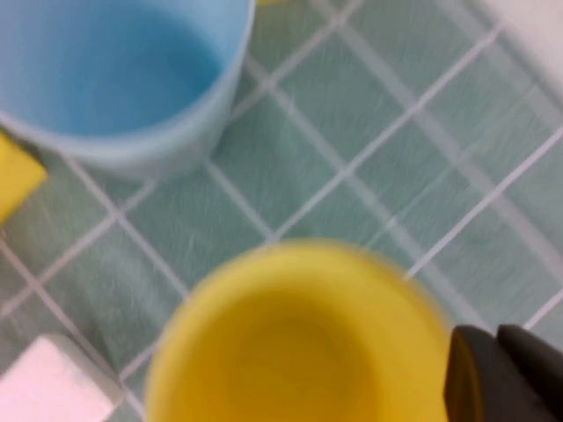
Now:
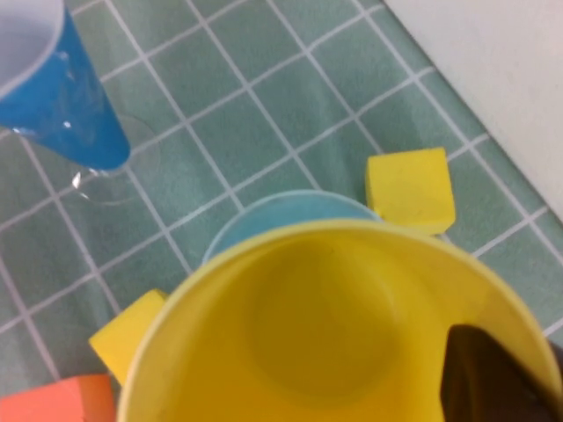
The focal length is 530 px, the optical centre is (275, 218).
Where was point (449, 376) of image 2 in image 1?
on the gripper
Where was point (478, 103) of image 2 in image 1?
out of view
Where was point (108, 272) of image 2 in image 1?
out of view
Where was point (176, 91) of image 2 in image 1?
out of view
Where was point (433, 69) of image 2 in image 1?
out of view
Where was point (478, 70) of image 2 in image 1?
out of view
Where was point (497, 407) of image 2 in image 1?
on the gripper
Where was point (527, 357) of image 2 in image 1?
on the gripper
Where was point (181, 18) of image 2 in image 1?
out of view
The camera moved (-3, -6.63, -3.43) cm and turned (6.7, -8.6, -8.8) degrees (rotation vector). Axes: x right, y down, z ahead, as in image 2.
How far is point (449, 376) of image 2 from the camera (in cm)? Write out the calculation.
Match in image 1: it moves with the camera, so can't triangulate
Estimated depth ~ 11.2 cm
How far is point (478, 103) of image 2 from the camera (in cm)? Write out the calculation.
Match in image 1: out of view, so can't triangulate
Estimated depth ~ 30.0 cm
